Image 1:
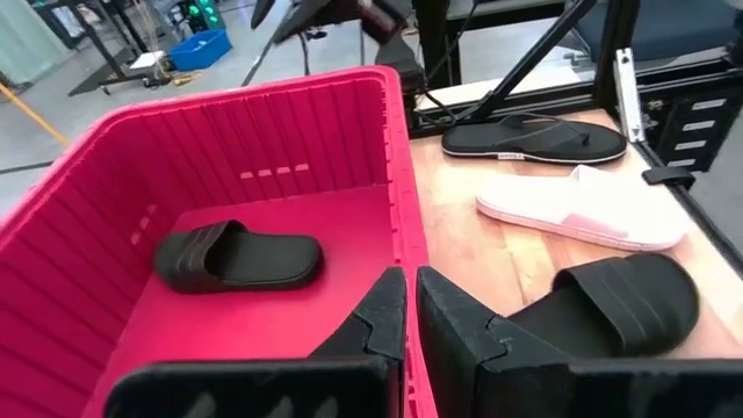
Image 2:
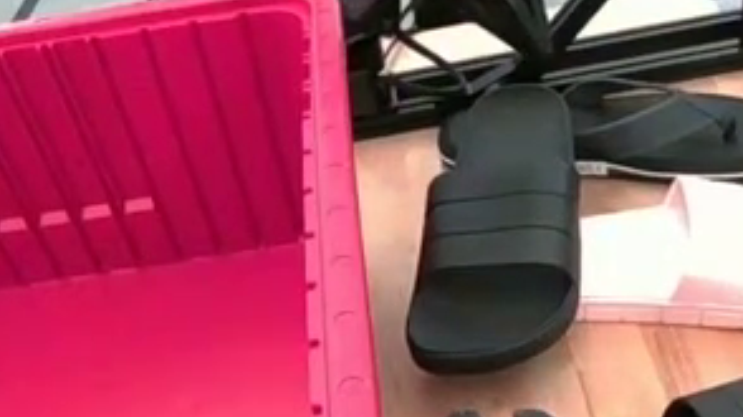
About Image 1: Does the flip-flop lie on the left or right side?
Left.
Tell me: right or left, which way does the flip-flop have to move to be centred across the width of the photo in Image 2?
Left.
